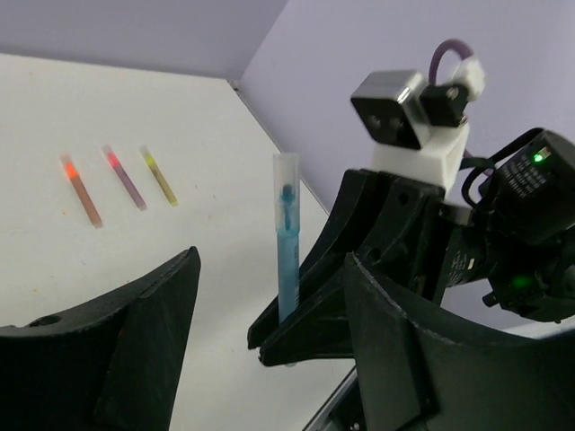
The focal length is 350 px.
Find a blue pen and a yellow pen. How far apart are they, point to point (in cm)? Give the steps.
Blue pen: pixel (286, 163), depth ≈ 16.1 cm
Yellow pen: pixel (150, 162), depth ≈ 57.9 cm
Gap across the image ≈ 23.4 cm
Depth gap = 57.9 − 16.1 = 41.8 cm
Total distance = √(gap across the image² + depth gap²) = √(23.4² + 41.8²) = 47.9 cm
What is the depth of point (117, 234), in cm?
47.1
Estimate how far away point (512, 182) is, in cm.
22.0
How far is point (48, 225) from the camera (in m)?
0.424
